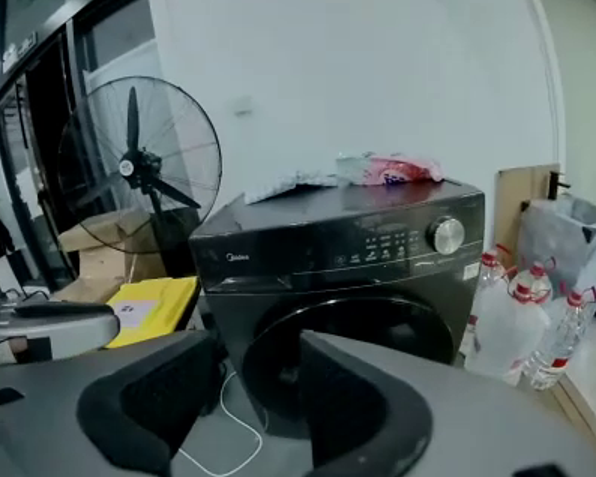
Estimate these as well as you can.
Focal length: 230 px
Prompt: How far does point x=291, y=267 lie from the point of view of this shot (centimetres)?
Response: Roughly 40.8 cm

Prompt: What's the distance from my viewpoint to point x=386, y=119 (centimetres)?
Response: Roughly 98.0 cm

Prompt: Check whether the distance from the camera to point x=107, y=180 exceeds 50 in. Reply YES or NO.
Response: NO

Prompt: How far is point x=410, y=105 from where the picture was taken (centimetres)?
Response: Roughly 95.4 cm

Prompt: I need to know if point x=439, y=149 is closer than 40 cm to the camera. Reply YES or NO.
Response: NO

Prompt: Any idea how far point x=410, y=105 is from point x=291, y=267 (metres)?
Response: Roughly 1.027 m

